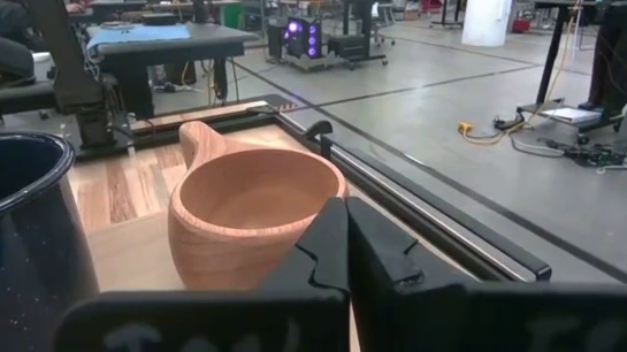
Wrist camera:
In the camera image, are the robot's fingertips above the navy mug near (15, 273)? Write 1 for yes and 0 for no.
1

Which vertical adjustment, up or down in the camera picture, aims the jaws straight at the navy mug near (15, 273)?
down

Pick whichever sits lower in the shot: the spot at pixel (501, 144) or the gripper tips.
the gripper tips

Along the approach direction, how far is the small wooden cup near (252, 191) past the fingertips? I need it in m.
~0.105 m

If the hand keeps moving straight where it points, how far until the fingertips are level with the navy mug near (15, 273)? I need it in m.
~0.021 m

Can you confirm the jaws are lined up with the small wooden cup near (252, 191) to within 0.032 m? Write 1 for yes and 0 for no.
0

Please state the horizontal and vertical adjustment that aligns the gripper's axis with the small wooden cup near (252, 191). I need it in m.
0.042 m to the left, then 0.049 m down

